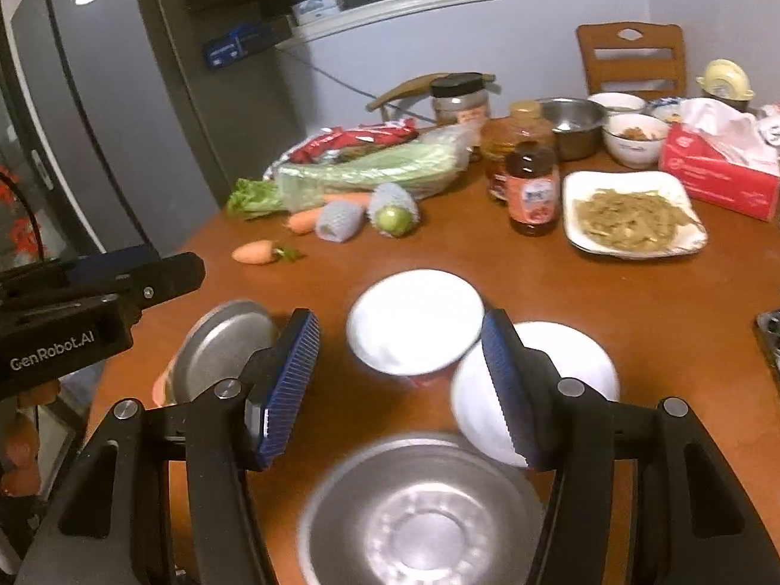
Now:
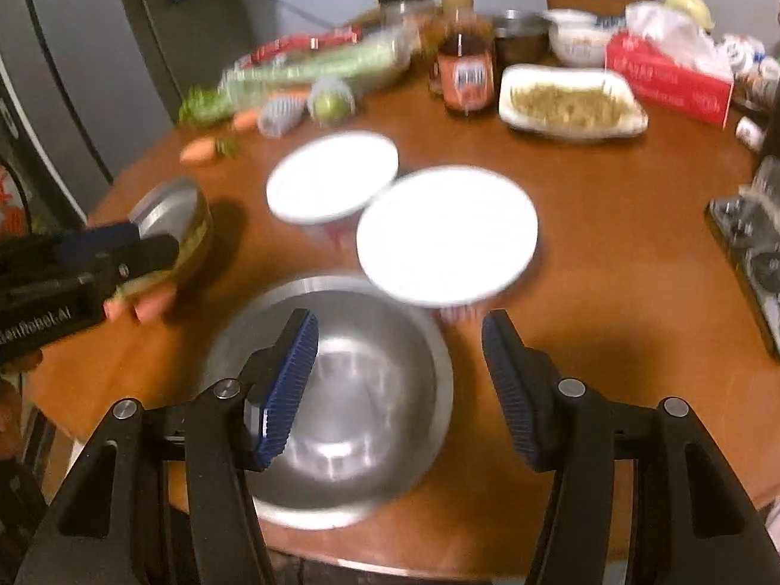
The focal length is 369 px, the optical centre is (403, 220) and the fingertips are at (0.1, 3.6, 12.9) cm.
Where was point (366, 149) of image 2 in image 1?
[446, 291]
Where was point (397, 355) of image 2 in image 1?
[487, 498]
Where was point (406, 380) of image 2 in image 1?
[496, 517]
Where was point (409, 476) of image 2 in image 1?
out of view
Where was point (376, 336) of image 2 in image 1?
[465, 479]
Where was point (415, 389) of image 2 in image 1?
[507, 527]
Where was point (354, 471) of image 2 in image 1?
out of view
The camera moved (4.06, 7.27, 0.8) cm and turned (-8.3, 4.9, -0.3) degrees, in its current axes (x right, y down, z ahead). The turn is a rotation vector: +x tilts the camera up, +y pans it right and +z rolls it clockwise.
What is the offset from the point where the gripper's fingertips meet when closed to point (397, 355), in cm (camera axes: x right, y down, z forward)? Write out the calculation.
In image 1: (487, 498)
Lens distortion: too large to triangulate
Depth ≈ 20.1 cm
Right of the camera ≈ -0.3 cm
Down from the camera ≈ 7.7 cm
Offset = (right, down, depth) - fingertips = (-0.3, 7.7, 20.1) - (0.1, 3.6, 12.9) = (-0.4, 4.1, 7.2) cm
Between the fingers? no
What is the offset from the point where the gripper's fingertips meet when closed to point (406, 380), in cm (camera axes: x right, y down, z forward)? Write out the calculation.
In image 1: (496, 517)
Lens distortion: too large to triangulate
Depth ≈ 19.5 cm
Right of the camera ≈ 0.1 cm
Down from the camera ≈ 9.0 cm
Offset = (right, down, depth) - fingertips = (0.1, 9.0, 19.5) - (0.1, 3.6, 12.9) = (0.0, 5.4, 6.6) cm
Between the fingers? no
